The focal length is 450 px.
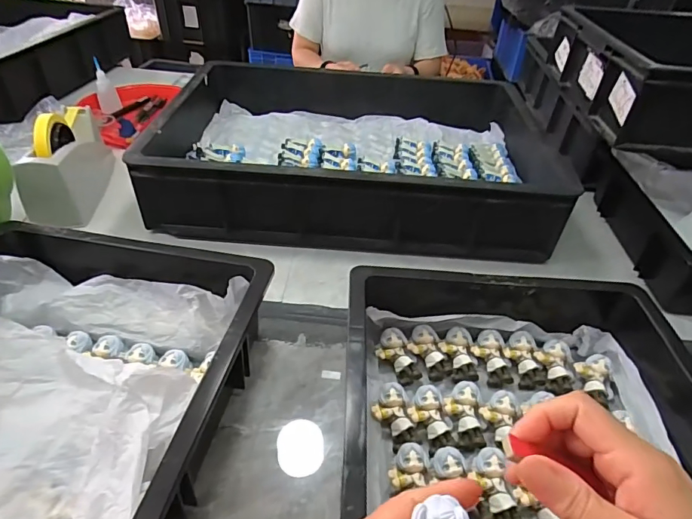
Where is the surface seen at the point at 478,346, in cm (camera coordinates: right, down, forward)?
(14.4, 9.5, 48.4)

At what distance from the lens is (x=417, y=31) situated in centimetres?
116.6

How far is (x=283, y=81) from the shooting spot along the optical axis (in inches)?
34.02

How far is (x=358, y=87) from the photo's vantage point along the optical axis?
0.875 metres

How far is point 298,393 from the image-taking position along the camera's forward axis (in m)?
0.455

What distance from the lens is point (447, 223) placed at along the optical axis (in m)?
0.599

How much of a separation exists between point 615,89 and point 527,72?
50.8 centimetres

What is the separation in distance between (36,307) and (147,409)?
21.2cm

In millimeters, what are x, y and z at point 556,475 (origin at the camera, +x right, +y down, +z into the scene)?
(103, 106, 218)

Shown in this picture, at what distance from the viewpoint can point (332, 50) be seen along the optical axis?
1.227 metres

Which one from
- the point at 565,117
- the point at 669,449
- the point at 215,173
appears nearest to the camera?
the point at 669,449

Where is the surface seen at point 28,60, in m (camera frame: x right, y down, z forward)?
(-0.624, -0.390, 0.876)

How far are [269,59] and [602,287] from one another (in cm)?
214.6

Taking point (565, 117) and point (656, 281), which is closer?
point (656, 281)

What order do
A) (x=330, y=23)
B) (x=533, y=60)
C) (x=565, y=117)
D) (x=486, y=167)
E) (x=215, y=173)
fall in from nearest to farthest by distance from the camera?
(x=215, y=173)
(x=486, y=167)
(x=565, y=117)
(x=533, y=60)
(x=330, y=23)

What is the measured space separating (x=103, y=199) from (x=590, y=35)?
2.687 ft

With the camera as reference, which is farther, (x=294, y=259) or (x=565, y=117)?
(x=565, y=117)

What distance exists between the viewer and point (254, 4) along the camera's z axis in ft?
6.862

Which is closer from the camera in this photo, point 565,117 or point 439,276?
point 439,276

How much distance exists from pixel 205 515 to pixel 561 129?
87.5cm

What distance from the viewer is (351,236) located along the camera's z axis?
62.7cm

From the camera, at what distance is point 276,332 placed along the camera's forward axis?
51.0cm

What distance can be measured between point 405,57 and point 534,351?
97.1 centimetres
